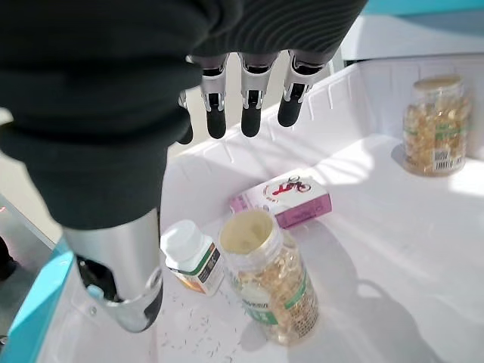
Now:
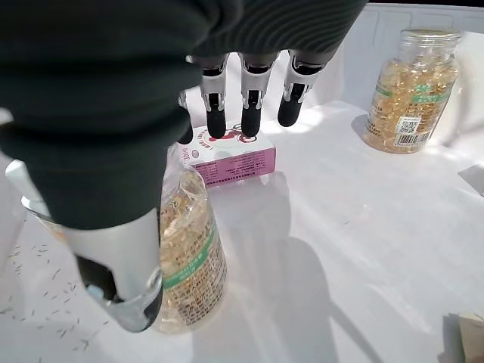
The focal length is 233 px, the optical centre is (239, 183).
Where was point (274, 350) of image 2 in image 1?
[368, 352]
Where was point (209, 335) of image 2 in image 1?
[316, 345]
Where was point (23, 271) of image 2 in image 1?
[168, 314]
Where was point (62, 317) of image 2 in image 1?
[207, 342]
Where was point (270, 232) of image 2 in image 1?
[341, 263]
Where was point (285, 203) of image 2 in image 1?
[348, 237]
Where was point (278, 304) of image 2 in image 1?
[363, 318]
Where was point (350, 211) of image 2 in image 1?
[406, 237]
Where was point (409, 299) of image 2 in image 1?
[470, 303]
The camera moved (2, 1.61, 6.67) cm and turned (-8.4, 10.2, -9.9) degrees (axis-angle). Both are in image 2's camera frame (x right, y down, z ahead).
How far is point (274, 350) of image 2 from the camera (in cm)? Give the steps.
Match in image 1: (368, 352)
Lens distortion: small
Without the rotation = (368, 352) rotated by (8.4, -10.2, 9.9) degrees = (287, 309)
Shift in y = 309 - 350 = -41 px
Pixels from centre = 309 - 183 = 126 px
Depth = (focal length * move down - pixels from centre * move ahead) / shift = (233 * 1.61 - 126 * 6.67) / (-41) = (375.13 - 840.42) / (-41) = -465.29 / (-41) = 11.3 cm
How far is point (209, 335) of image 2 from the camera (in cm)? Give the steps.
Match in image 1: (316, 345)
Lens distortion: small
Without the rotation = (316, 345) rotated by (8.4, -10.2, 9.9) degrees = (245, 301)
Shift in x = 245 - 209 = 36 px
Pixels from centre = 245 - 239 = 6 px
Depth = (focal length * move right - pixels from centre * move ahead) / shift = (233 * 2 - 6 * 6.67) / 36 = (466 - 40.02) / 36 = 425.98 / 36 = 11.8 cm
